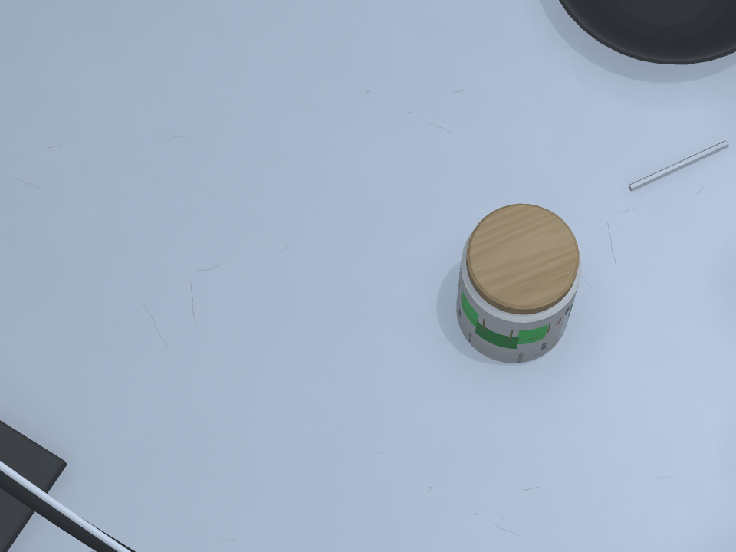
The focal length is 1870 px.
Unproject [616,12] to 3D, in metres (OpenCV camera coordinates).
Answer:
(0.184, -0.195, 1.384)

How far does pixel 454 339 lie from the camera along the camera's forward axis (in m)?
1.308

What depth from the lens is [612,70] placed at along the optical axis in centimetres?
137.4

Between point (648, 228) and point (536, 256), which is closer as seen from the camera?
point (536, 256)

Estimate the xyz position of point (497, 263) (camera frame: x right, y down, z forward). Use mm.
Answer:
(83, -8, 1200)

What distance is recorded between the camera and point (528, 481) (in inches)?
50.16

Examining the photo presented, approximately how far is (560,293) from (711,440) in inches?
6.93

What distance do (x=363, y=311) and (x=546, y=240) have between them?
16.9 cm

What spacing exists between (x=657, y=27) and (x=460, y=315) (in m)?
0.276

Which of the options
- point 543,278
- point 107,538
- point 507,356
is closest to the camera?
point 107,538

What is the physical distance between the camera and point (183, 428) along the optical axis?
1289 mm

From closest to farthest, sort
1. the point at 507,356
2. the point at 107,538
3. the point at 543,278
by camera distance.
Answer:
the point at 107,538 < the point at 543,278 < the point at 507,356

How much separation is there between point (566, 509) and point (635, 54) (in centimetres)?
33.2

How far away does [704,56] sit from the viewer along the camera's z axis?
52.73 inches

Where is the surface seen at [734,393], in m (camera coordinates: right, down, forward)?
(0.254, 0.082, 1.293)

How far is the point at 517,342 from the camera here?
124.9 centimetres

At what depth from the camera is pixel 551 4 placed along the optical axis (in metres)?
1.392

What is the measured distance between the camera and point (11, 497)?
1260 millimetres

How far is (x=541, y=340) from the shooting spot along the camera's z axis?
1.257 meters

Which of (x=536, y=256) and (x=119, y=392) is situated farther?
(x=119, y=392)

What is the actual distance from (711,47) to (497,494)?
36.4 centimetres

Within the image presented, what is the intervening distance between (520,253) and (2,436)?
376 millimetres
